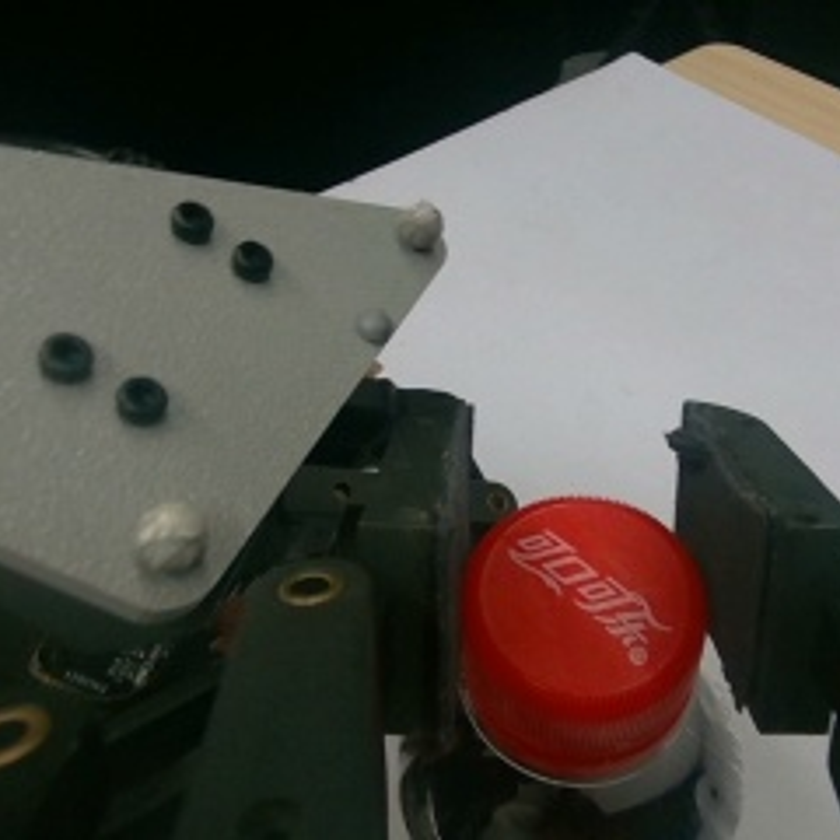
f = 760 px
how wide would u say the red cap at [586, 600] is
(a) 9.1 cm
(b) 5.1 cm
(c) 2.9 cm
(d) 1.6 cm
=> (c)
